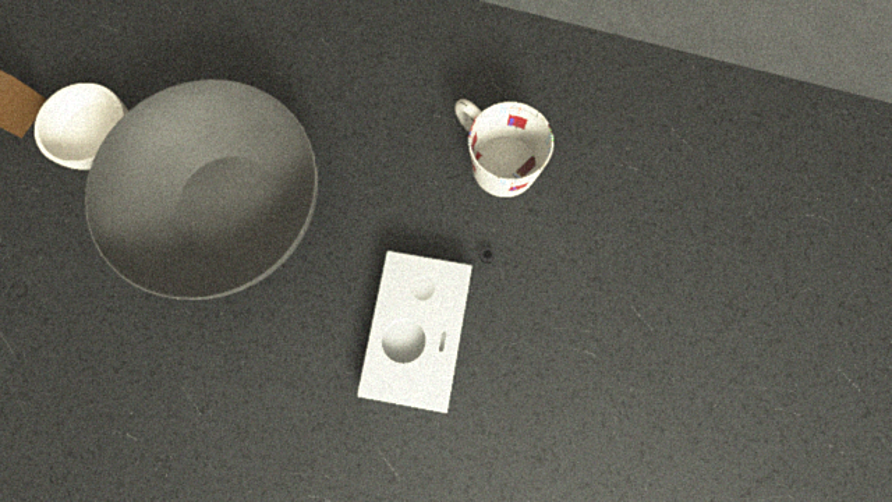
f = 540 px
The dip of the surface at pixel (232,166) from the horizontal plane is 0°.
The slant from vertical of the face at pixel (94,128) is 90°.
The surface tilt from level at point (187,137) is 40°.
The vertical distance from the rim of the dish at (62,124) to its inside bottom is 0.023 meters.
